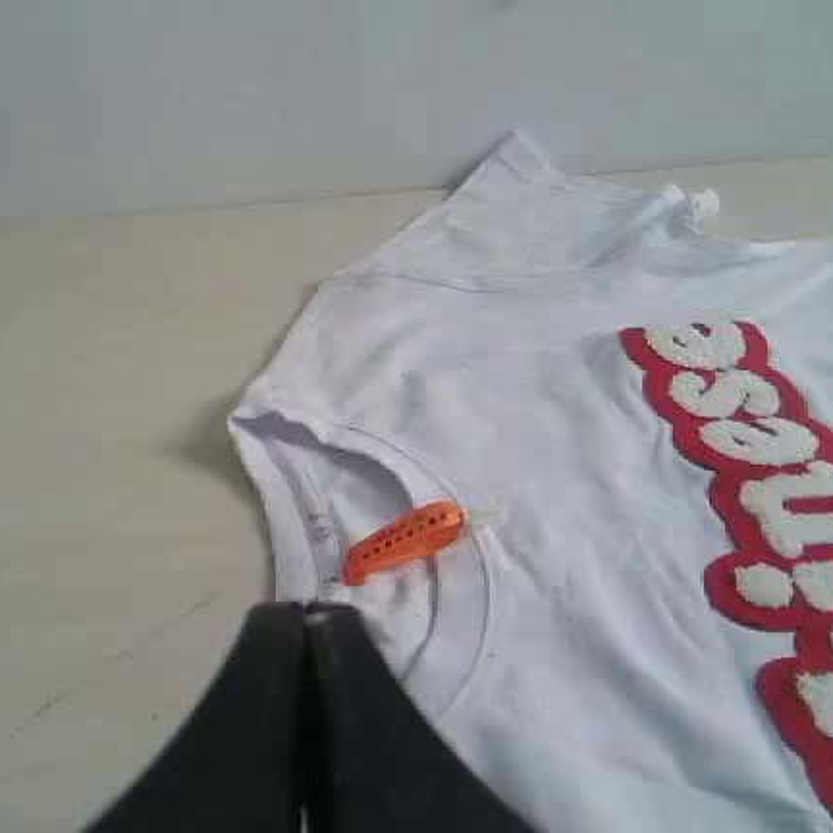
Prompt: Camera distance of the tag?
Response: roughly 35.8 centimeters

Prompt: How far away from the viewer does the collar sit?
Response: roughly 34.8 centimeters

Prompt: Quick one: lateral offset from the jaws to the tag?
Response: right 3.8 centimeters

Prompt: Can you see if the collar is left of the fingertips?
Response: no

